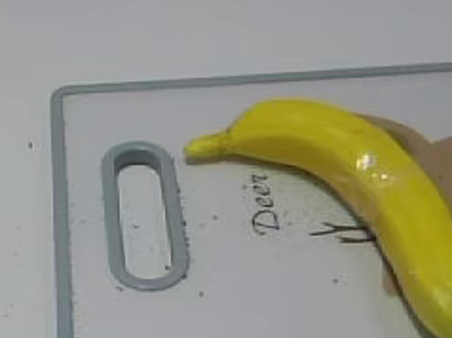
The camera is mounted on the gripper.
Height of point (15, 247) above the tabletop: 0.0 inches
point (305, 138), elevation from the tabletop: 1.2 inches
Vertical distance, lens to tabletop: 13.4 inches
